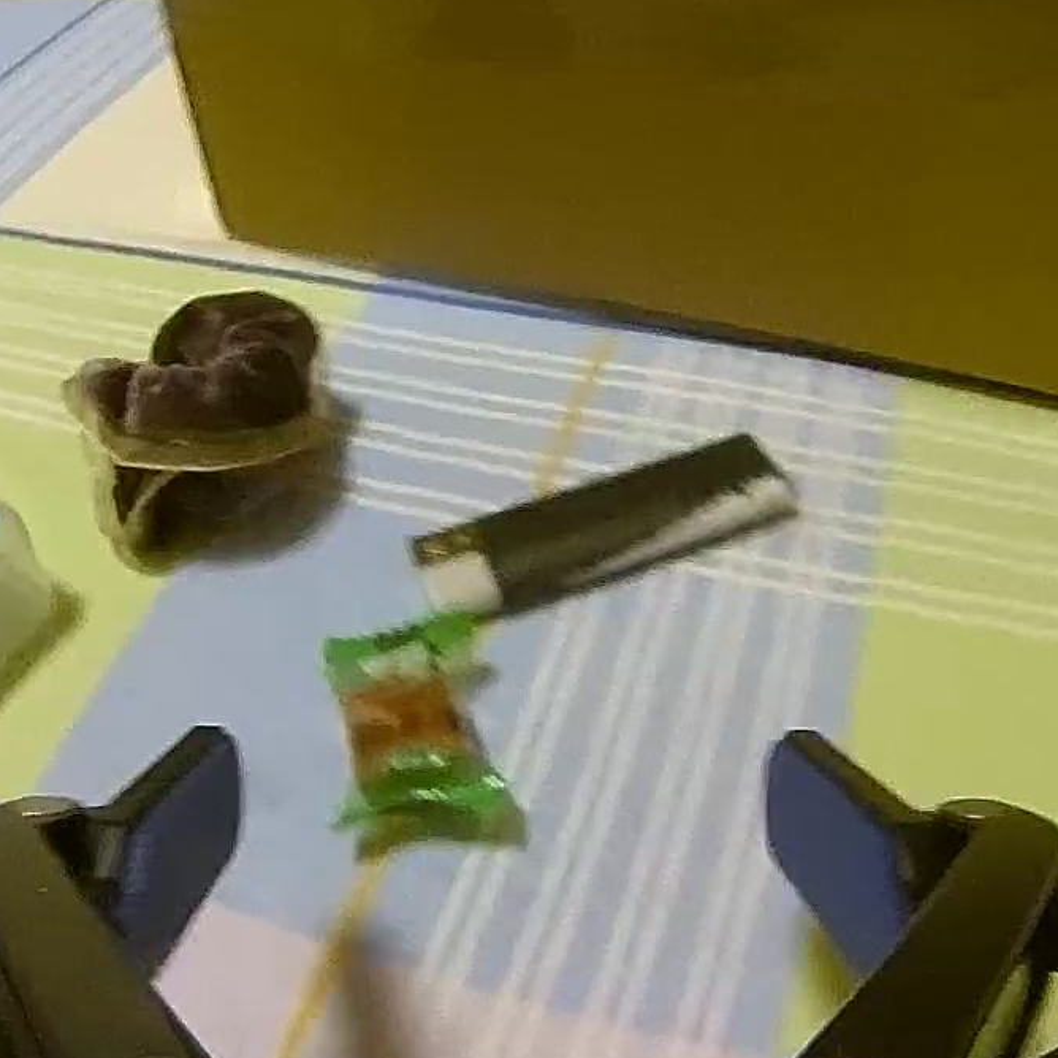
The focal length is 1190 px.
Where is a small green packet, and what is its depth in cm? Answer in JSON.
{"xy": [420, 768], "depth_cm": 20.1}
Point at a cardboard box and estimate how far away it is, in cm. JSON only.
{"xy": [1027, 46], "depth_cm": 20.7}
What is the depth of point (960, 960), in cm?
7.1
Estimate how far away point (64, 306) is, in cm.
33.0
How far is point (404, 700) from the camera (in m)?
0.211
